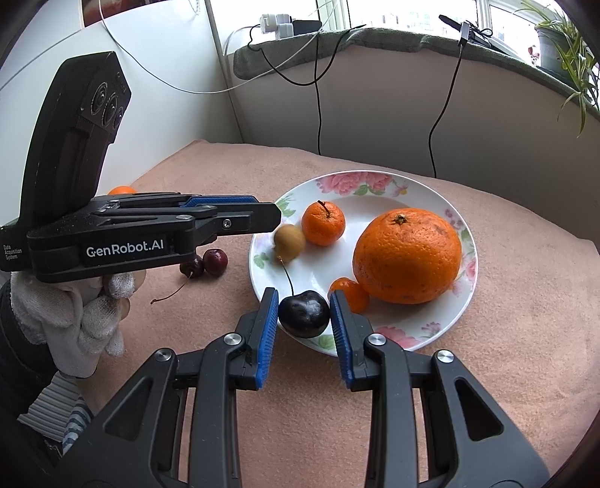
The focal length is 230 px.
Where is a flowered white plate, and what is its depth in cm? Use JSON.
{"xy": [363, 195], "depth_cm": 21.9}
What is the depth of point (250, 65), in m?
0.41
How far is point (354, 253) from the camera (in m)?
0.15
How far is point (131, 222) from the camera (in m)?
0.07
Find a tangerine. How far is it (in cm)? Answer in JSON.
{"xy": [409, 253], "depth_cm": 11.3}
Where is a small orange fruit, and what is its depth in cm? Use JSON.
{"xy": [323, 221], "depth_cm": 18.3}
